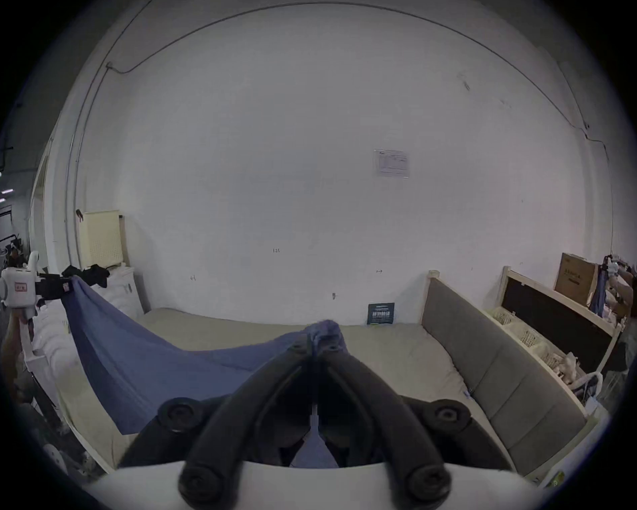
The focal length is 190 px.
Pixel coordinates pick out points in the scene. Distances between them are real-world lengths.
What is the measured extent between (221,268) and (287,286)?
1.465 feet

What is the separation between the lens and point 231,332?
1.015 metres

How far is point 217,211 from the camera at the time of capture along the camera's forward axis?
1045mm

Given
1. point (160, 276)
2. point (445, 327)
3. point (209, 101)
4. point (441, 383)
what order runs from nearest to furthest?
point (441, 383)
point (445, 327)
point (209, 101)
point (160, 276)

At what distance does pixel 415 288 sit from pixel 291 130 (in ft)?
4.030

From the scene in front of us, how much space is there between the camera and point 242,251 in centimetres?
109.2

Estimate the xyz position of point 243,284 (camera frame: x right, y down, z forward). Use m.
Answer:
(-0.473, 0.188, 1.133)

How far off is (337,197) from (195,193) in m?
0.904

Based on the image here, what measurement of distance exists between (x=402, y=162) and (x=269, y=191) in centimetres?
79.5

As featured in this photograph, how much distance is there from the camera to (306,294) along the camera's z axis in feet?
3.727

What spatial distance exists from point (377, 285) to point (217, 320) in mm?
1080

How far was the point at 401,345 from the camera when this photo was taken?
0.872 meters

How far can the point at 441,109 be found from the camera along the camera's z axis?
0.851 metres

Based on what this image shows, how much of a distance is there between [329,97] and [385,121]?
36.4 cm

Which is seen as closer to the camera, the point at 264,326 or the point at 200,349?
the point at 200,349

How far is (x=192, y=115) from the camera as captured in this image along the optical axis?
0.895 meters

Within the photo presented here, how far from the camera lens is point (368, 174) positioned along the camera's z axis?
0.984m

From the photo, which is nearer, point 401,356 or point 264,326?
point 401,356

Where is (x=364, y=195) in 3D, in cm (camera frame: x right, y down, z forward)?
(25.4, -32.9, 101.0)

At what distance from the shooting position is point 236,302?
3.807 feet

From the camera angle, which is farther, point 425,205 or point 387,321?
point 387,321

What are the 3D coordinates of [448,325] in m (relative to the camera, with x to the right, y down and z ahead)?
(0.644, 0.350, 0.760)

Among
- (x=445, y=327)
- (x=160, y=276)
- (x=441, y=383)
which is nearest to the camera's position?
(x=441, y=383)
